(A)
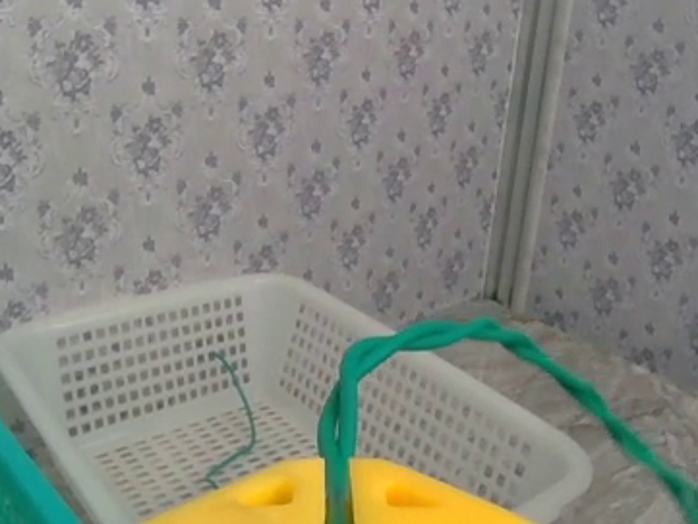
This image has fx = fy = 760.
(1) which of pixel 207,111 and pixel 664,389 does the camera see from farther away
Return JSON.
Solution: {"result": "pixel 664,389"}
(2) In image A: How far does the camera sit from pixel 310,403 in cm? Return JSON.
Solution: {"result_cm": 64.4}
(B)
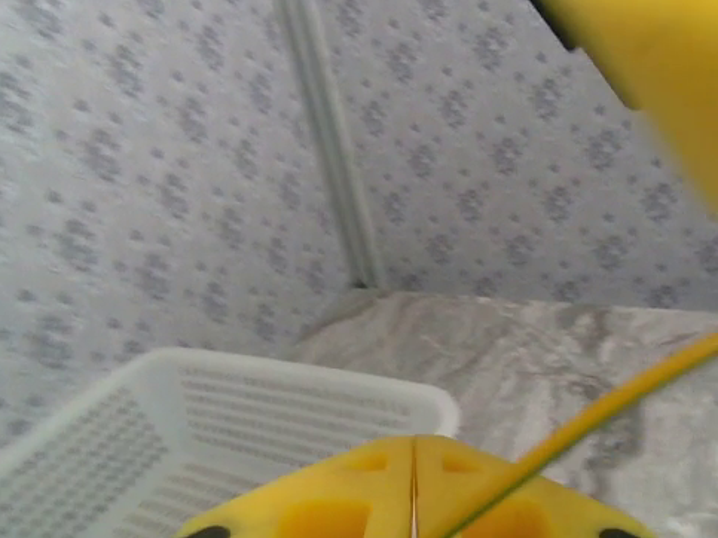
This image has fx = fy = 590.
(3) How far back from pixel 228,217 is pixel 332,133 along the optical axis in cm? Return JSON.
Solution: {"result_cm": 10.9}
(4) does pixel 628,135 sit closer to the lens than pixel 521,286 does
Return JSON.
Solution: {"result": true}
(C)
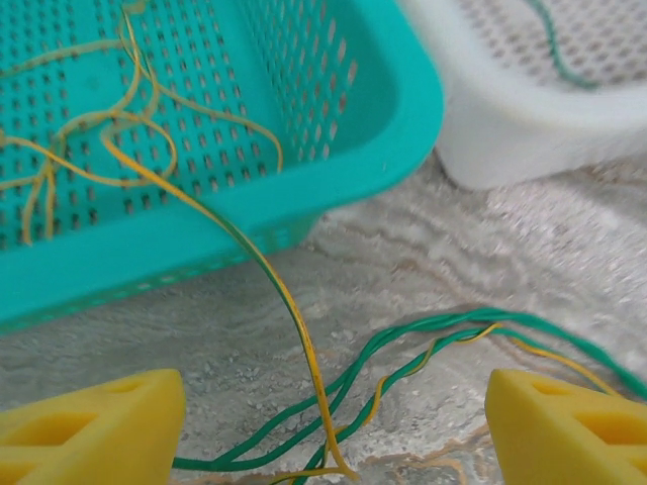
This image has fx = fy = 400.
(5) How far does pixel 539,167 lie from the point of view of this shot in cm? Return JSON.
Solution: {"result_cm": 18.3}
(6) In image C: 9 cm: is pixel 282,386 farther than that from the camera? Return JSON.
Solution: {"result": true}
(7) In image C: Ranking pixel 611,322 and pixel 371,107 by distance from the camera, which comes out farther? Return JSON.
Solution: {"result": "pixel 611,322"}
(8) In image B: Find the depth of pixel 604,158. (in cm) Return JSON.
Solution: {"result_cm": 63.7}
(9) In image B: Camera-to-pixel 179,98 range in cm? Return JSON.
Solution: {"result_cm": 62.1}
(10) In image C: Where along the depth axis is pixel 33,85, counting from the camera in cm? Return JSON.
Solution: {"result_cm": 23.8}
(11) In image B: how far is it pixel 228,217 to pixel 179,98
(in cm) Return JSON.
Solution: {"result_cm": 14.1}
